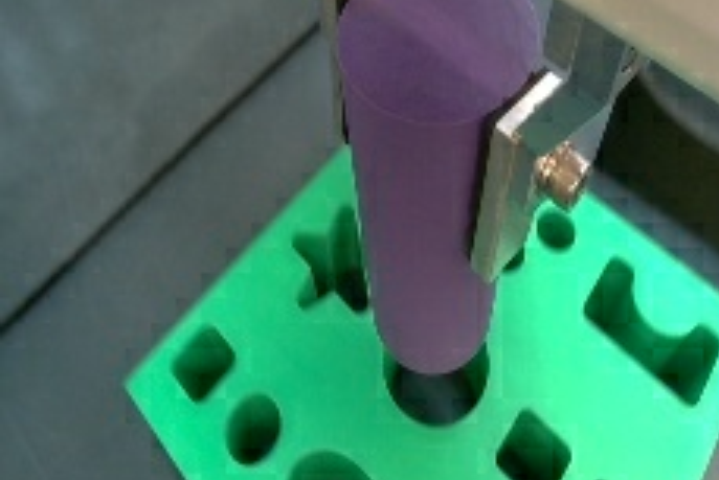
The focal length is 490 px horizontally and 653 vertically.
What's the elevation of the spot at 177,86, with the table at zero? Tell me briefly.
Its height is 2.9 cm.
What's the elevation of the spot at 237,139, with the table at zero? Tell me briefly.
It's 0.0 cm up.
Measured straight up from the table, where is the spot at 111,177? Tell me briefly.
It's 1.9 cm up.
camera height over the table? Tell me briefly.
It's 27.0 cm up.
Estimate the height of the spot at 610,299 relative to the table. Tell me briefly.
It's 2.5 cm up.
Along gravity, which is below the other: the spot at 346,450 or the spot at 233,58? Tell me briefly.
The spot at 233,58 is lower.
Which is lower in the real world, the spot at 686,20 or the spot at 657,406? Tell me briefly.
The spot at 657,406 is lower.
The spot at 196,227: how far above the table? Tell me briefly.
Its height is 0.0 cm.
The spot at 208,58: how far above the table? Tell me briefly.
Its height is 2.8 cm.
